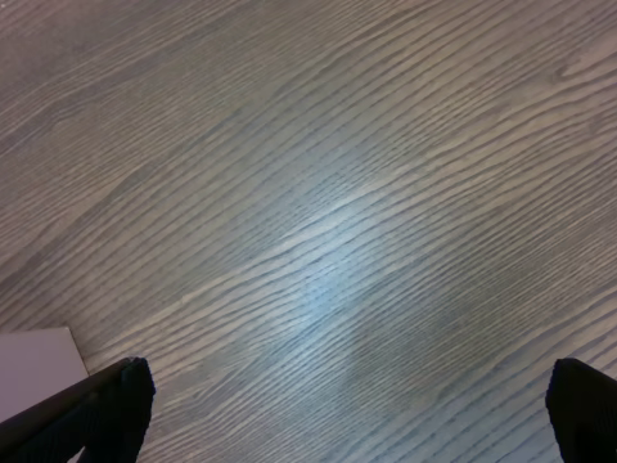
For my depth test, please say which of the spot at pixel (555, 165) and the spot at pixel (9, 263) is the farther object. Between the spot at pixel (555, 165) and the spot at pixel (9, 263), the more distant from the lens is the spot at pixel (9, 263).
Find the distance between the spot at pixel (145, 153) and the spot at pixel (555, 165). The Euclidean distance from the spot at pixel (145, 153) to the spot at pixel (555, 165) measures 34.9 centimeters.
What is the depth value of the spot at pixel (103, 273)? From the lens, the spot at pixel (103, 273) is about 37.0 centimeters away.
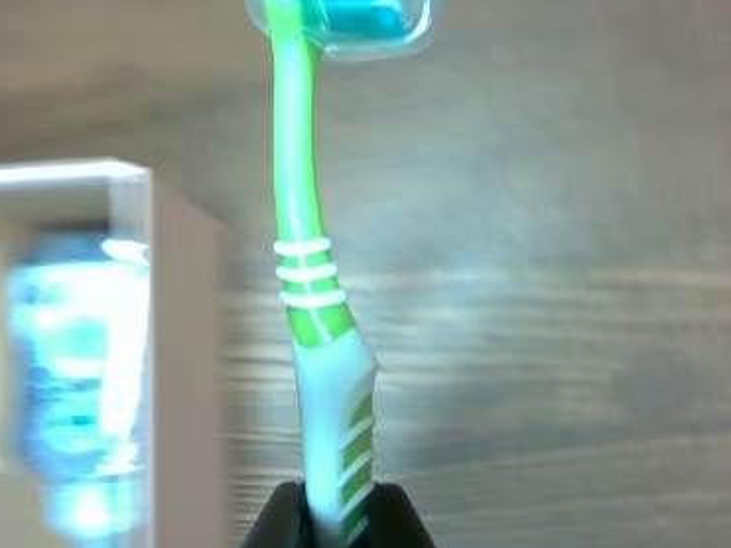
Find the distance between the spot at pixel (67, 131) and the spot at pixel (432, 470). The Euclidean distance from the spot at pixel (67, 131) to the spot at pixel (432, 470) measures 24.9 centimeters.
What is the depth value of the spot at pixel (54, 466)? From the lens, the spot at pixel (54, 466) is about 25.6 centimeters away.
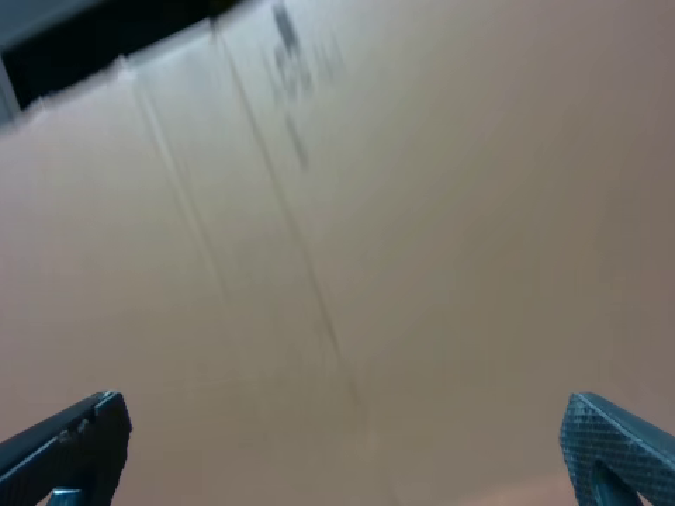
Find the distance between the spot at pixel (21, 475) and the spot at pixel (18, 318). The Euclidean distance from the spot at pixel (21, 475) to the spot at pixel (18, 318) measures 81.0 centimeters.
What is the depth value of the spot at pixel (159, 314)? From the lens, the spot at pixel (159, 314) is about 69.4 centimeters away.
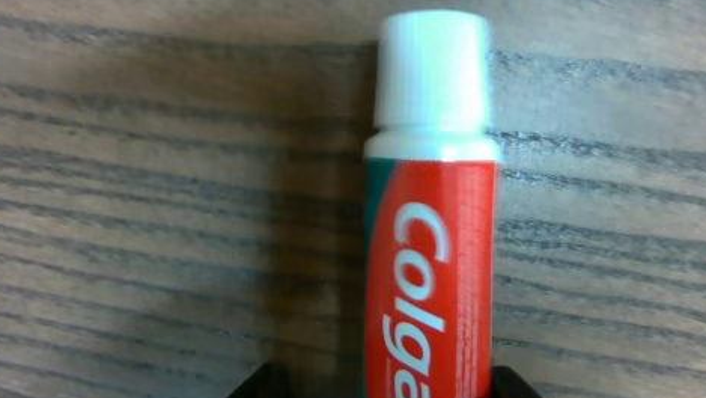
Find the distance between the spot at pixel (610, 284) and the spot at pixel (593, 143). The Euclidean distance from the spot at pixel (610, 284) to the spot at pixel (593, 143) measures 2.8 centimeters.
What is the depth value of the spot at pixel (593, 143)? From the lens, the spot at pixel (593, 143) is about 9.1 centimeters away.
